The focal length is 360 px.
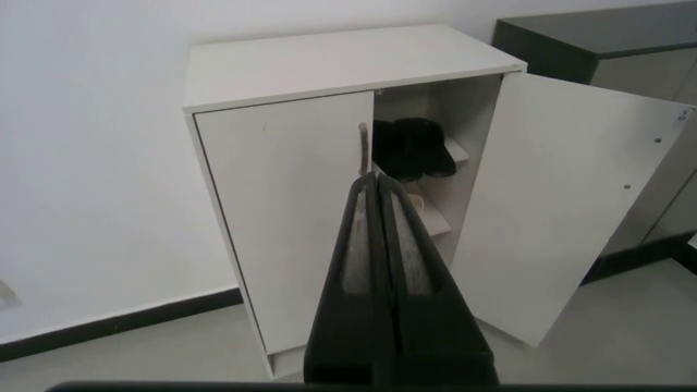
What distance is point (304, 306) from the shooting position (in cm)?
72.0

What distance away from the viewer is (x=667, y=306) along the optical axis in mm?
1093

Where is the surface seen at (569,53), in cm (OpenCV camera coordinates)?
(37.7, -24.8, 60.4)

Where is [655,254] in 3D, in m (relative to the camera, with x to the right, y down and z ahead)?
(1.051, 0.185, 1.212)

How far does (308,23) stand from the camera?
0.64m

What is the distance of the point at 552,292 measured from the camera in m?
0.70

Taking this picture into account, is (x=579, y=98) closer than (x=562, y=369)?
Yes

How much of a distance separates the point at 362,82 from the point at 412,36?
241 millimetres

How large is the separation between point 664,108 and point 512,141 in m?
0.19

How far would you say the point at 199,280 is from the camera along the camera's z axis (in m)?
0.95

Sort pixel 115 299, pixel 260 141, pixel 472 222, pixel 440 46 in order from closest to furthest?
1. pixel 260 141
2. pixel 440 46
3. pixel 472 222
4. pixel 115 299

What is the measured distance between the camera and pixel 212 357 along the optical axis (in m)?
0.93

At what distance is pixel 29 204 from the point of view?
0.69 m

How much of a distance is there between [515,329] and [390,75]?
662 millimetres

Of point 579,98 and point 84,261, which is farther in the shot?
point 84,261

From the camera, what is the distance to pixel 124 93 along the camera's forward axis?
625mm

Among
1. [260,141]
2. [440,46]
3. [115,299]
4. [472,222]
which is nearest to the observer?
[260,141]

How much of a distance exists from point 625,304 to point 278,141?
120.0cm

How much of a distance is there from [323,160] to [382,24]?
345mm

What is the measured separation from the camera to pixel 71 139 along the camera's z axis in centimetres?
64.6

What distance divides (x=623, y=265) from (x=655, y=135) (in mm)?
930

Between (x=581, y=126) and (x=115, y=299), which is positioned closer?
(x=581, y=126)

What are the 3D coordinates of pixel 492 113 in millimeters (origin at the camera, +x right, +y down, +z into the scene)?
(244, -145, 598)
